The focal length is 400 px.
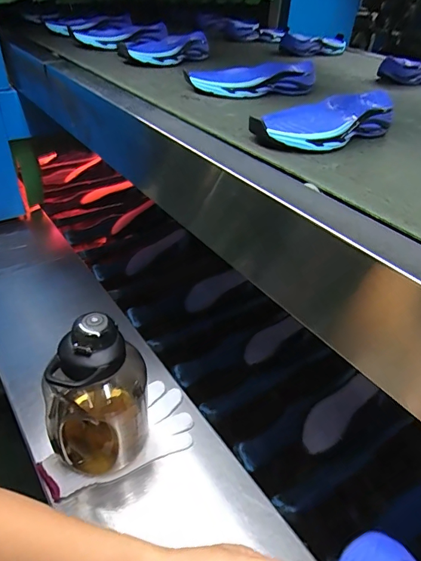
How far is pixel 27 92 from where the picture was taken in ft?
2.508

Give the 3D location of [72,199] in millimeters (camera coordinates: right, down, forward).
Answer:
(-368, -218, 1085)

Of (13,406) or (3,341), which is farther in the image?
(3,341)

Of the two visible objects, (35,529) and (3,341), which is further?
(3,341)

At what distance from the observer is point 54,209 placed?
3.529ft

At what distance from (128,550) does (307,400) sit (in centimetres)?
46.1

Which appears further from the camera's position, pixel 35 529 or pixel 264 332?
pixel 264 332

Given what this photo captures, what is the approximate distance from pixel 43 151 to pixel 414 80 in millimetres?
777

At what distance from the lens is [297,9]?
3.935 feet

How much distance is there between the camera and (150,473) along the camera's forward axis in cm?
54.6

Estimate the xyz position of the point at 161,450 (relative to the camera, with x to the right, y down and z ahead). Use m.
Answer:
(-0.068, 0.239, 0.568)

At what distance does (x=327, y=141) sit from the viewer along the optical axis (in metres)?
0.420

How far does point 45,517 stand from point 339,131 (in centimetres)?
44.3

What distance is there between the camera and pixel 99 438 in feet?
1.759

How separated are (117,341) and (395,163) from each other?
358mm

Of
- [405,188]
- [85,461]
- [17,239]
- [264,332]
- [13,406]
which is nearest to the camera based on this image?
[405,188]

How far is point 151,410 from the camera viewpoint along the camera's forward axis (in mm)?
616

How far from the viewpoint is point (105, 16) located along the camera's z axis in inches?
33.30

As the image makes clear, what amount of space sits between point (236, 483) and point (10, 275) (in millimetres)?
582

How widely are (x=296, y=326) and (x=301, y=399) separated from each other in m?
0.148

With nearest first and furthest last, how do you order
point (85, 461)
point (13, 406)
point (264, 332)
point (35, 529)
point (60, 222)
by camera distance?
point (35, 529) < point (85, 461) < point (13, 406) < point (264, 332) < point (60, 222)

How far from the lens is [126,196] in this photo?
1.101 m

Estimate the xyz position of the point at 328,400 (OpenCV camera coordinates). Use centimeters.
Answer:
(19.8, 20.2, 67.8)
